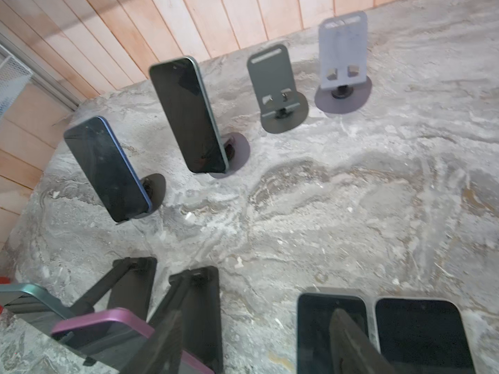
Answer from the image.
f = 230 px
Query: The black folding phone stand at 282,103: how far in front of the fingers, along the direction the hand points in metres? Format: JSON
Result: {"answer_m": 0.300}
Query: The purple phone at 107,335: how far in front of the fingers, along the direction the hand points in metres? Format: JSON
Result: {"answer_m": 0.052}
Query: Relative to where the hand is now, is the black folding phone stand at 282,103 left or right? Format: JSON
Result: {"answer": "right"}
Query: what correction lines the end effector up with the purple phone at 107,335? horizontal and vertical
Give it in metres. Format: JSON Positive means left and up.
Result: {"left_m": 0.117, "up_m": -0.086}
